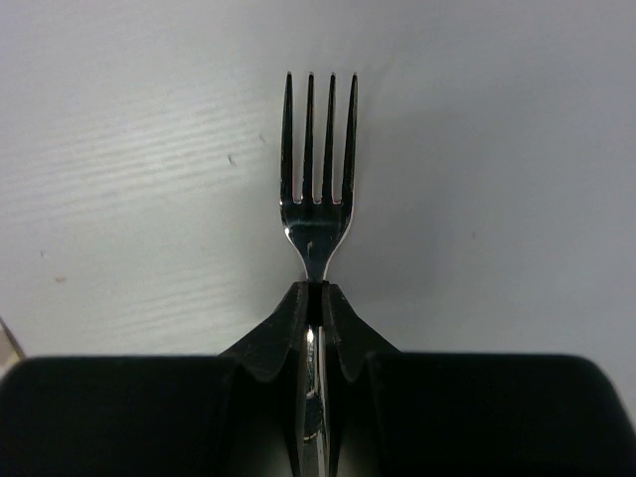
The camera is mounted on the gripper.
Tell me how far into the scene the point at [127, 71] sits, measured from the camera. 0.124 m
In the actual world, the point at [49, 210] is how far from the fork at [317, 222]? 0.095 m
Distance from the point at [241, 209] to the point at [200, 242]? 0.020 m
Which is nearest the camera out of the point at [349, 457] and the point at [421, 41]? the point at [349, 457]
